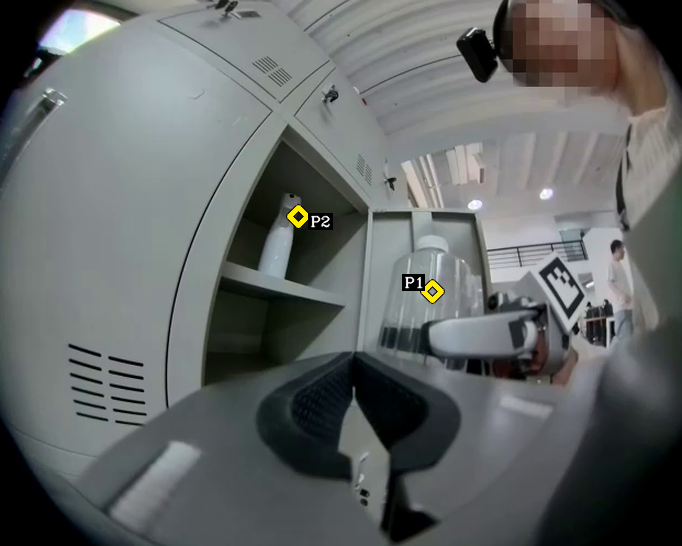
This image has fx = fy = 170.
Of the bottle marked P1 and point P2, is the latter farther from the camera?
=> yes
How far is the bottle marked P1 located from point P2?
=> 17.0 inches
